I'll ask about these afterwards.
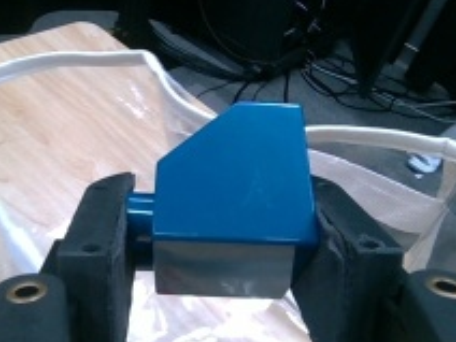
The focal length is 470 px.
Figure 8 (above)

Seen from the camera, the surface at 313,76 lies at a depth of 193.0 cm.
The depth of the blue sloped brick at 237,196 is 9.1 cm.
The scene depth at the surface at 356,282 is 7.6 cm.
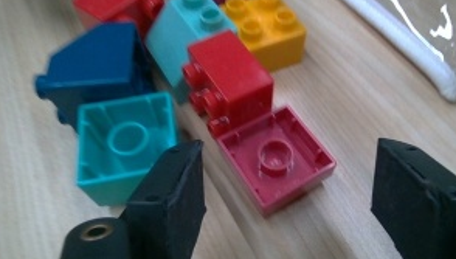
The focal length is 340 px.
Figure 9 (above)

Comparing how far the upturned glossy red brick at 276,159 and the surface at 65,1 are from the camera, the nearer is the upturned glossy red brick at 276,159.
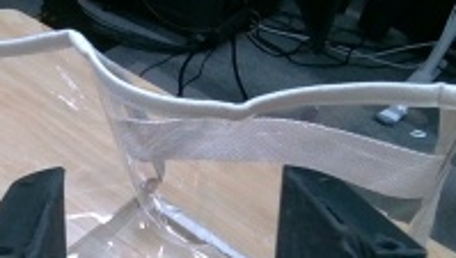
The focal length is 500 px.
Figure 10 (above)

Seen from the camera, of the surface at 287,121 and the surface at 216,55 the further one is the surface at 216,55.
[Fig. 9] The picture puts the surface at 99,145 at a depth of 12.6 cm.
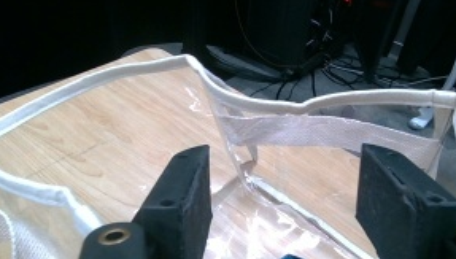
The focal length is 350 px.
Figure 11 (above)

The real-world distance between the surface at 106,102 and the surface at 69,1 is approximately 104.2 cm.
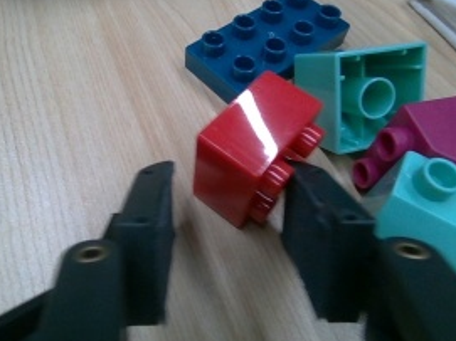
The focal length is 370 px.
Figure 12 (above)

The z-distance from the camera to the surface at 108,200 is 11.2 cm.
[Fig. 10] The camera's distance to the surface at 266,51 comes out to 187.1 cm.
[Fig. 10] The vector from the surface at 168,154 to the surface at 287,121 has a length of 6.1 cm.
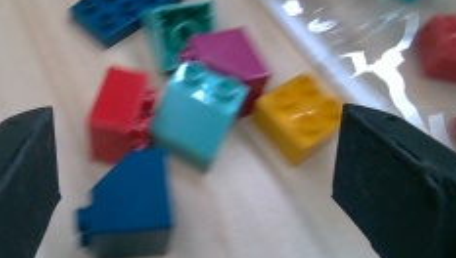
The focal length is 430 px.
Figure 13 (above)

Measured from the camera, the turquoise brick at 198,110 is 17.9 cm away.
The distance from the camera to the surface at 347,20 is 27.1 cm.
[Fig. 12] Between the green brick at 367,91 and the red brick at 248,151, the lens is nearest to the red brick.
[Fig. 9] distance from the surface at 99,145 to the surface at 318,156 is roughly 7.9 cm
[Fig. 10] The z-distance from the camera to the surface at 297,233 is 9.7 cm.
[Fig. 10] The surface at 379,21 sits 204.0 cm from the camera.
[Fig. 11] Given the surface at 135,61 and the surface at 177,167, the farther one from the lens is the surface at 135,61.
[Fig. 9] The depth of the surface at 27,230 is 12.5 cm.
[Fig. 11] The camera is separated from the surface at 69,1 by 135.7 cm.
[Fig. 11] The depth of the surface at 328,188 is 39.8 cm.
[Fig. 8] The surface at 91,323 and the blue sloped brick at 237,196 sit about 3.6 cm from each other.
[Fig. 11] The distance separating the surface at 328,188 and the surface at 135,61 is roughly 38.4 cm.
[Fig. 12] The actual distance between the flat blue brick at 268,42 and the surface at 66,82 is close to 7.8 cm.
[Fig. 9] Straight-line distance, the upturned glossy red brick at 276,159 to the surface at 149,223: 6.8 cm.
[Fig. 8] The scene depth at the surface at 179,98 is 23.5 cm.
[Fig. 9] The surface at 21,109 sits 15.5 cm from the camera.
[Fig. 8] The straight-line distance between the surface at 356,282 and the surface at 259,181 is 2.7 cm.
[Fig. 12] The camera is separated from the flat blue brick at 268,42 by 13.7 cm.
